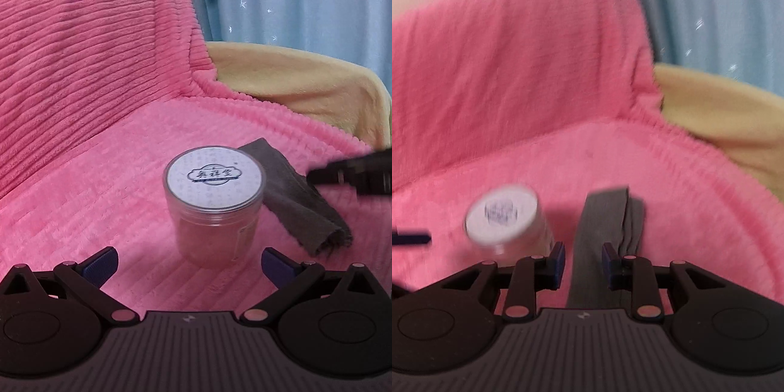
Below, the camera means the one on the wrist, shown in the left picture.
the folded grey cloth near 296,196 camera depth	9.8 in.
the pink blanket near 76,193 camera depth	12.3 in.
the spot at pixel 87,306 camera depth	2.6 in.
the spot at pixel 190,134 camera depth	16.2 in.
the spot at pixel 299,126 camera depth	15.7 in.
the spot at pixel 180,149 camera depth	14.7 in.
